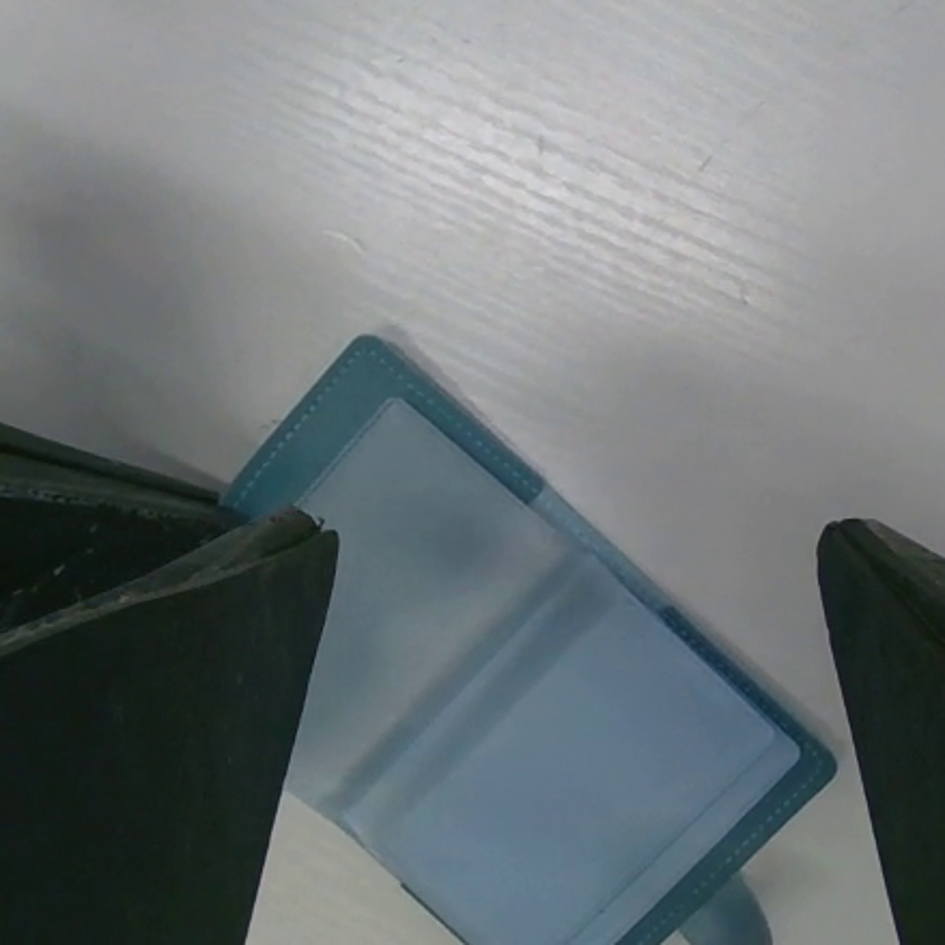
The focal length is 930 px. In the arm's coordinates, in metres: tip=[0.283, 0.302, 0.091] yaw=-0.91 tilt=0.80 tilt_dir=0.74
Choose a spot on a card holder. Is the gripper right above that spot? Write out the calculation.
Card holder: pixel (558, 763)
Where the gripper would land: (603, 474)
Gap right in the picture: about -0.011 m
Gap up in the picture: about -0.076 m
Picture right, in the arm's axes = (cos(yaw), sin(yaw)) = (cos(-0.91), sin(-0.91)) = (0.614, -0.790)
Picture up, in the arm's axes = (-sin(yaw), cos(yaw)) = (0.790, 0.614)
Move = gap right * picture right + gap up * picture up = -0.011 * (0.614, -0.790) + (-0.076) * (0.790, 0.614) = (-0.067, -0.038) m
New position = tip + move = (0.283, 0.302) + (-0.067, -0.038) = (0.216, 0.264) m
Length of the move = sqrt((-0.067)^2 + (-0.038)^2) = 0.077 m
Lined up (within 0.02 m)? 0.077 >= 0.02, so no
